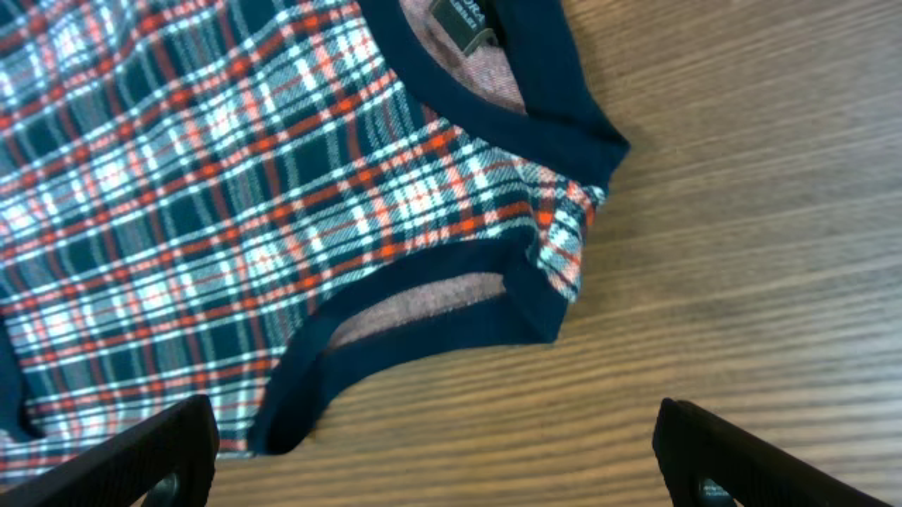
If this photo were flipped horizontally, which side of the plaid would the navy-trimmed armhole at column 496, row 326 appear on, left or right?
Left.

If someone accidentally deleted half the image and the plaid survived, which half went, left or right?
Right.

